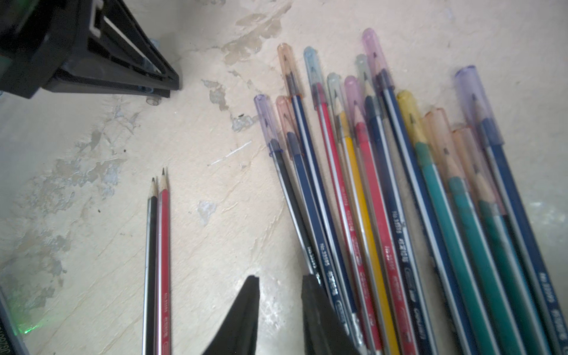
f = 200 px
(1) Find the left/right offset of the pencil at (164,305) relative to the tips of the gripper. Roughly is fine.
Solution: left by 8 centimeters
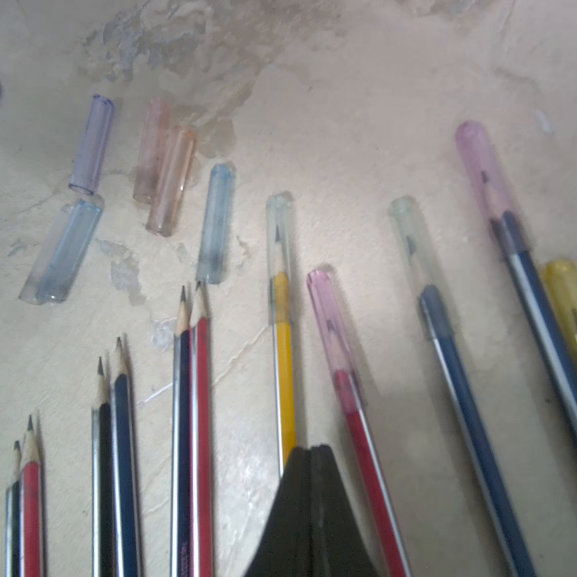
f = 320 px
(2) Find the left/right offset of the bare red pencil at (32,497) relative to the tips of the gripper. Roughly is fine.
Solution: left by 12 centimeters
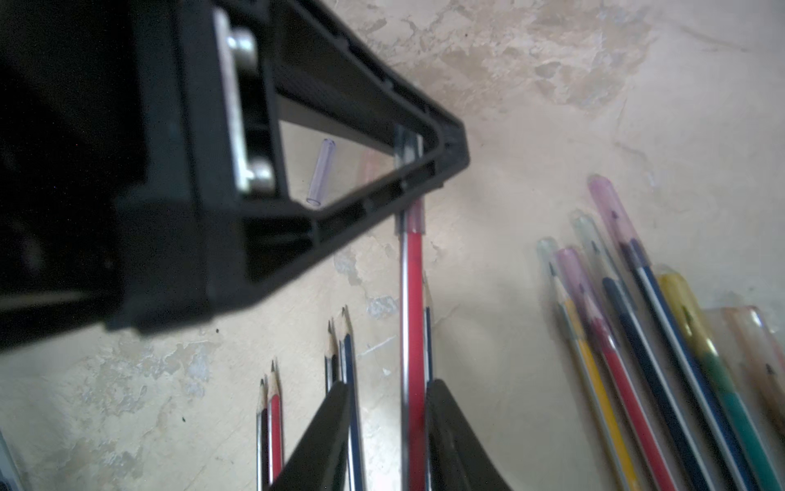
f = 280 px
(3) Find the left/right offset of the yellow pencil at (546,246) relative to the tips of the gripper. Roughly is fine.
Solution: right by 9 centimeters
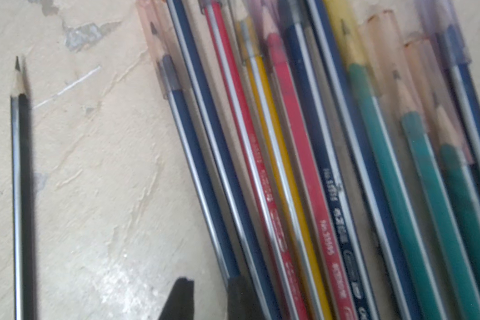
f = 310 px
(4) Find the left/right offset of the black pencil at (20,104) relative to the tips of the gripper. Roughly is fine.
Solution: left by 9 centimeters
